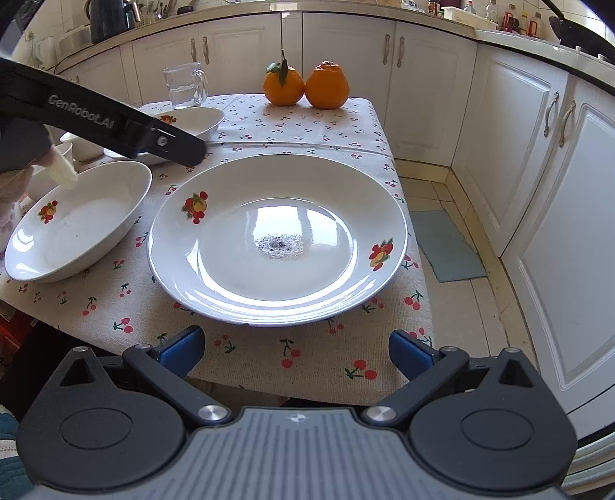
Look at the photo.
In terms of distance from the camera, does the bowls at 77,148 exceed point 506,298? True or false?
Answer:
False.
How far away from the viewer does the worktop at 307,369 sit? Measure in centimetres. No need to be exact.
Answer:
I'd estimate 15 centimetres.
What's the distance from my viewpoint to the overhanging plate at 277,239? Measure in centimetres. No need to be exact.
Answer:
About 22 centimetres.
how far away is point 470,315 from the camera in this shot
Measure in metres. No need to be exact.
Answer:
0.79 metres or so.
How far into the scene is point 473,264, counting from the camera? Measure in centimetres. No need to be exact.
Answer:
Its depth is about 93 centimetres.
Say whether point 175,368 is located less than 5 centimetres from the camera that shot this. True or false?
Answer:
False.
